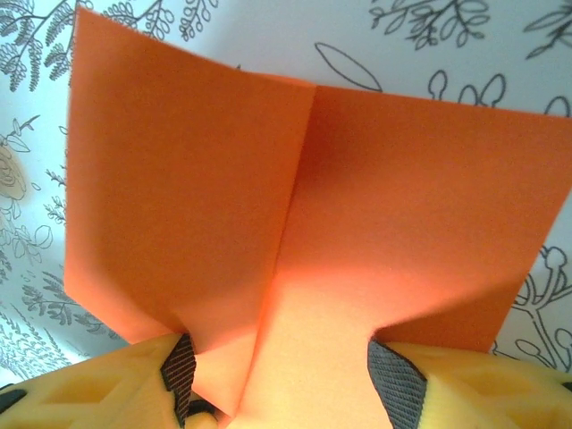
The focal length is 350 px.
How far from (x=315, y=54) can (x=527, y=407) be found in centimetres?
7.1

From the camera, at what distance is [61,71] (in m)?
0.093

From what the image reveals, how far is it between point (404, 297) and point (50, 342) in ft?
0.723

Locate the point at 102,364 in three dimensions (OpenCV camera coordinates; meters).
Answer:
(-0.039, 0.031, 0.072)

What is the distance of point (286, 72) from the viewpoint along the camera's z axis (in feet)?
0.216

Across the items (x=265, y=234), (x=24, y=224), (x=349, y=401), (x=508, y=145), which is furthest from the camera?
(x=24, y=224)

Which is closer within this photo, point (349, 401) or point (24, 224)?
point (349, 401)

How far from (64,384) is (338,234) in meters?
0.061

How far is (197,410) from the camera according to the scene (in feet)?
0.406

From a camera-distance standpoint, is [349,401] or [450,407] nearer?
[450,407]

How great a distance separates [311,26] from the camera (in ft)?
0.197

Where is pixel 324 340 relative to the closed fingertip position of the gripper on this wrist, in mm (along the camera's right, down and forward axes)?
(9, -2, 0)

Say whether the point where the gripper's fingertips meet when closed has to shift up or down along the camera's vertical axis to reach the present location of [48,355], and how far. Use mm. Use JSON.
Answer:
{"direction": "down", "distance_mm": 54}

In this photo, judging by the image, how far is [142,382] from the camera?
65mm

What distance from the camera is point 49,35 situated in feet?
0.291

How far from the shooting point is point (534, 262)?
0.062 m

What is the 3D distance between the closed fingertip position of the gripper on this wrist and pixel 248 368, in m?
0.028

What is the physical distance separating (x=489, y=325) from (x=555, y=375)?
1.3 cm

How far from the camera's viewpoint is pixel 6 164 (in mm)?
129

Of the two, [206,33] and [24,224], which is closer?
[206,33]

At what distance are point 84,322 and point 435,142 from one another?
0.579 feet

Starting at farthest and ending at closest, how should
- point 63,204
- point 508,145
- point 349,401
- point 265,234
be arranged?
1. point 63,204
2. point 349,401
3. point 265,234
4. point 508,145

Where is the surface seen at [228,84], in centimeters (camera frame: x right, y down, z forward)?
(-1.0, -2.3, 6.0)

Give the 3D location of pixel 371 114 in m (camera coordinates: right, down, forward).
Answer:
(0.015, -0.018, 0.062)

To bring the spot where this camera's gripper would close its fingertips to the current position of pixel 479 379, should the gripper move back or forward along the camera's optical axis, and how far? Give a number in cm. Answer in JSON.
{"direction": "back", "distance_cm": 2.6}

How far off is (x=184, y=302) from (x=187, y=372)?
0.019m

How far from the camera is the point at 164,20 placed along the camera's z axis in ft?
0.236
